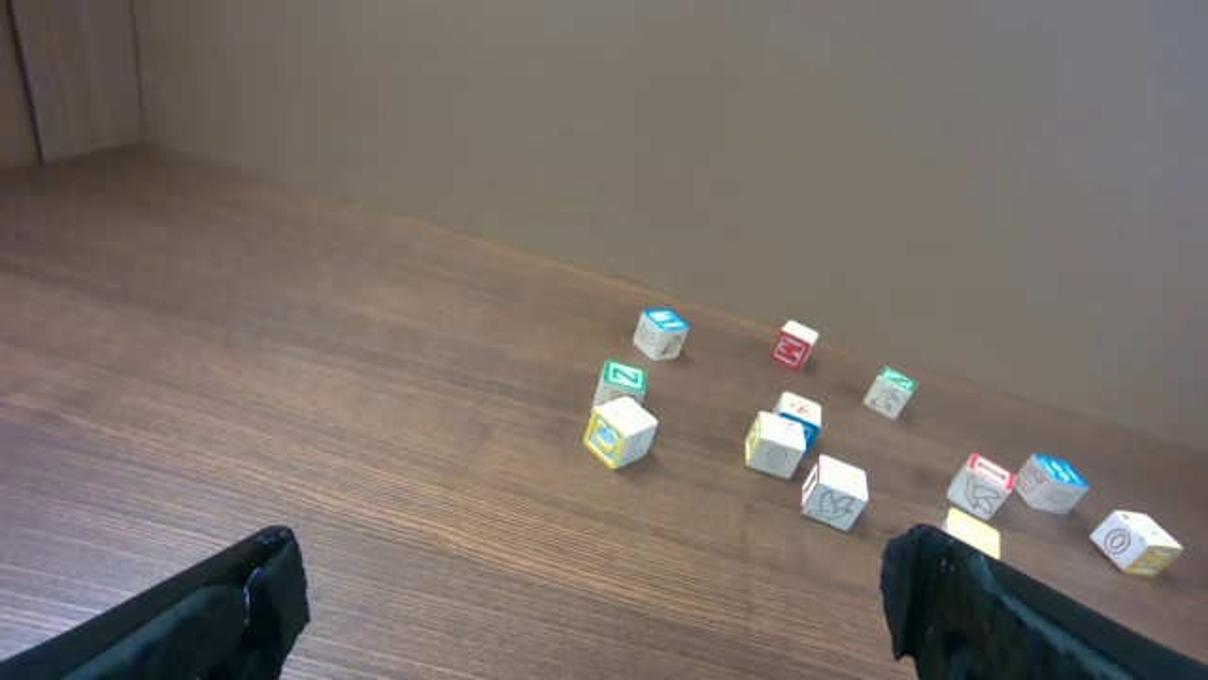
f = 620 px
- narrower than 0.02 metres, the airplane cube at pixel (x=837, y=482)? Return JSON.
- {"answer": false}
